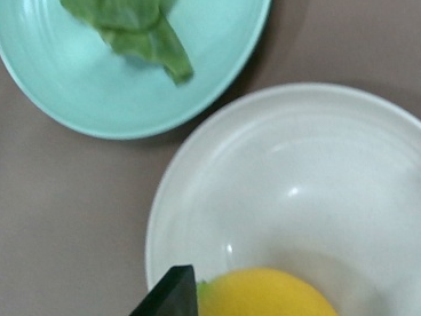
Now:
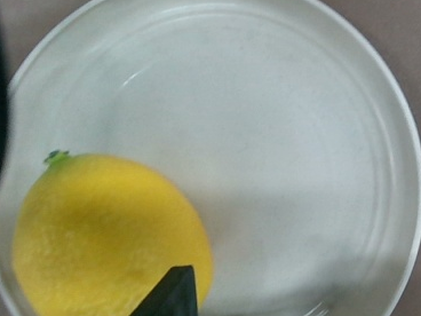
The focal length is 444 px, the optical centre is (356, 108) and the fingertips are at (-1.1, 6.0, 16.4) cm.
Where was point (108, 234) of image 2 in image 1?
out of view
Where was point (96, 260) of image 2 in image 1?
out of view
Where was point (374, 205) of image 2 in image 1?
out of view
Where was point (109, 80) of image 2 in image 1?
[209, 211]
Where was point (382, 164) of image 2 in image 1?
out of view
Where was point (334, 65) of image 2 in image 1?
[366, 125]
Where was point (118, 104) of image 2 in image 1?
[223, 226]
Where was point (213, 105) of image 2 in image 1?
[290, 197]
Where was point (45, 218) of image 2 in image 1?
out of view
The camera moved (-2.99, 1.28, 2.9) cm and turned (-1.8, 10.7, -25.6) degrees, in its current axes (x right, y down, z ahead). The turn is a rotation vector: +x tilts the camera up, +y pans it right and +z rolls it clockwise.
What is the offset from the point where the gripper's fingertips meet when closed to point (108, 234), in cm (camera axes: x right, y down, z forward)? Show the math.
Match in image 1: out of view, so can't triangulate
Depth by eye ≈ 15.8 cm
Right of the camera = (x - centre x) × depth / focal length = (108 - 356) × 15.8 / 444 = -8.8 cm
Down from the camera = (y - centre y) × depth / focal length = (234 - 108) × 15.8 / 444 = 4.5 cm
From the fingertips = (right, down, depth) - fingertips = (-8.8, 4.5, 15.8) - (-1.1, 6.0, 16.4) = (-7.7, -1.5, -0.6) cm
Between the fingers? no
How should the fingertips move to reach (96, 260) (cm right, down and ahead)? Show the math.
Match in image 1: out of view, so can't triangulate
Depth by eye ≈ 15.6 cm
Right of the camera = (x - centre x) × depth / focal length = (96 - 356) × 15.6 / 444 = -9.1 cm
Down from the camera = (y - centre y) × depth / focal length = (260 - 108) × 15.6 / 444 = 5.3 cm
From the fingertips = (right, down, depth) - fingertips = (-9.1, 5.3, 15.6) - (-1.1, 6.0, 16.4) = (-8.0, -0.7, -0.8) cm
Between the fingers? no
